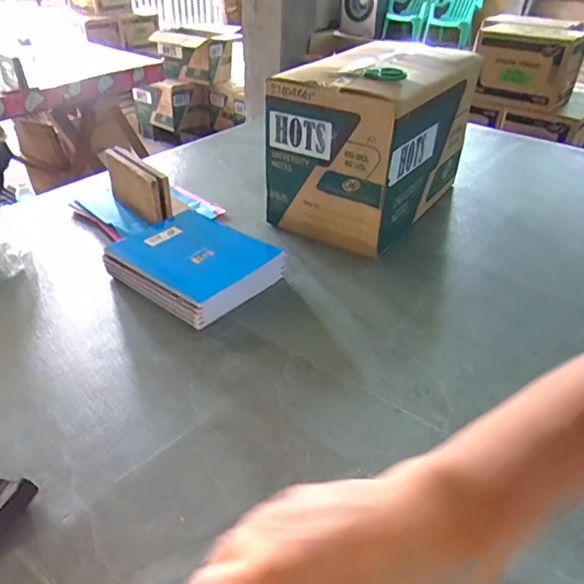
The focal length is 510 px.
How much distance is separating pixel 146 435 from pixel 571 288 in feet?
2.86

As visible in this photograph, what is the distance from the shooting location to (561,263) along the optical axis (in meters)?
1.10

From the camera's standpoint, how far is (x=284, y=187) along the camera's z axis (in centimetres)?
104.4

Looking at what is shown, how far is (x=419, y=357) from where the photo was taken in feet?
2.57

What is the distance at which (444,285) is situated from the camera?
94.8 centimetres

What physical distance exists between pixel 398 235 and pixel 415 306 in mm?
177

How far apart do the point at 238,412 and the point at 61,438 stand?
0.22 meters

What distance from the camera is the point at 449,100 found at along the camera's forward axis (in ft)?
3.26

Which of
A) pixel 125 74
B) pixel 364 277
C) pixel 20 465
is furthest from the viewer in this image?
pixel 125 74

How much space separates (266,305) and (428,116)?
47.3 centimetres

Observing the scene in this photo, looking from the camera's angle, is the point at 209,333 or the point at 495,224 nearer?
the point at 209,333

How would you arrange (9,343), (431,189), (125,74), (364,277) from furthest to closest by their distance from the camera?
(125,74), (431,189), (364,277), (9,343)

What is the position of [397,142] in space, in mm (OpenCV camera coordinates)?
(202, -288, 983)

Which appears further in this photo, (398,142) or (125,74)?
(125,74)

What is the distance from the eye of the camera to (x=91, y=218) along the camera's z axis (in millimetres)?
1133

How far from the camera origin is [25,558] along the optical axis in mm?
523

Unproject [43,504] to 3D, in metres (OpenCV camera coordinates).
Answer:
(-0.276, 0.236, 0.568)

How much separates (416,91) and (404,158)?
0.12 metres

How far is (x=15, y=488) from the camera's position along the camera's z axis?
54.1 centimetres

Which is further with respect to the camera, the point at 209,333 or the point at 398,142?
the point at 398,142

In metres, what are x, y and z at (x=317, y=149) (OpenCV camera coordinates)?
(0.047, -0.266, 0.957)

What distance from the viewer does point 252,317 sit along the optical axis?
0.84 metres

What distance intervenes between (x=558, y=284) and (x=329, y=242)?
478 mm
